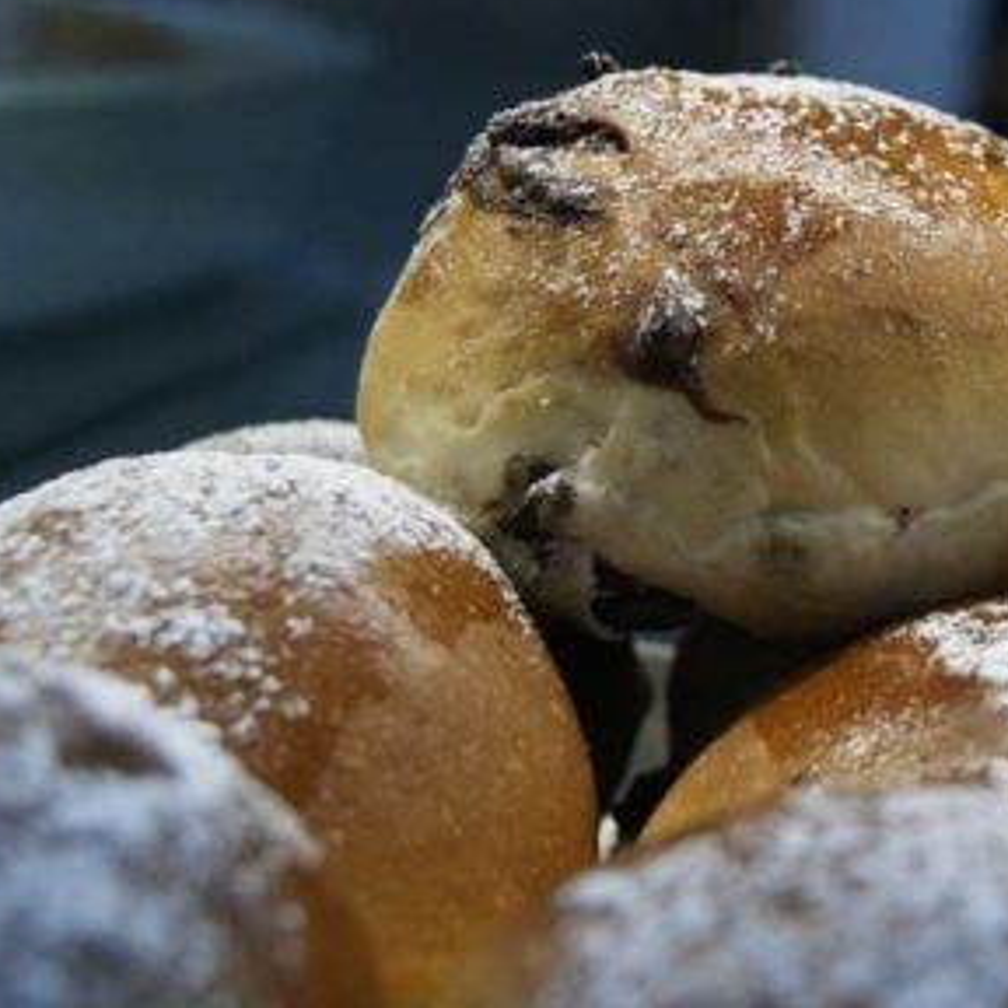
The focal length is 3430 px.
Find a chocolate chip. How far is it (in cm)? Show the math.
Position in the image: (670, 341)
Opposite edges: (663, 271), (701, 414)
Span in the image = √((701 − 663)² + (414 − 271)²) = 148 px
Real span ≈ 1.7 cm
Distance = focal length × real span ÷ span in the image = 3430 × 1.7 ÷ 148 = 39.4 cm
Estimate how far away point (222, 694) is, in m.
0.343
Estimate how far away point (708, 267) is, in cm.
38.9
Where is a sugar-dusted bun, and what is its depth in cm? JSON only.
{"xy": [764, 351], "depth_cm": 38.4}
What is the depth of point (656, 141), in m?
0.409
